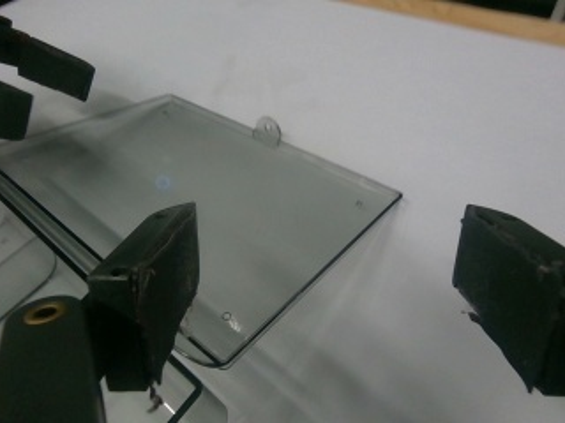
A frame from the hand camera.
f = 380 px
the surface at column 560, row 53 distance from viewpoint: 10.1 in
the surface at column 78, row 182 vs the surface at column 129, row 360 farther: the surface at column 78, row 182
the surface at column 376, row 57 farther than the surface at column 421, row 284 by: 4.6 in
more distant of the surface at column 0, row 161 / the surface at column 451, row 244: the surface at column 0, row 161
